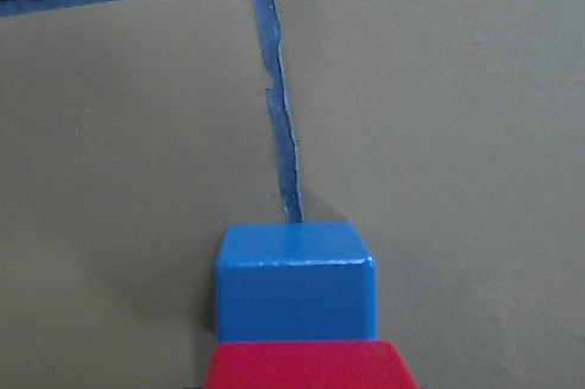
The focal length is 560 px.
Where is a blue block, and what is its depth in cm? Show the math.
Pixel: (296, 283)
Opposite edges: (216, 283), (375, 280)
Span in pixels = sqrt((375 - 216)**2 + (283 - 280)**2) = 159 px
True span ~ 4.9 cm
Distance = focal length * true span / span in pixels = 560 * 4.9 / 159 = 17.3 cm
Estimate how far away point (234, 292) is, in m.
0.170
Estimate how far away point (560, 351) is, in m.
0.223
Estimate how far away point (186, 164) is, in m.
0.219
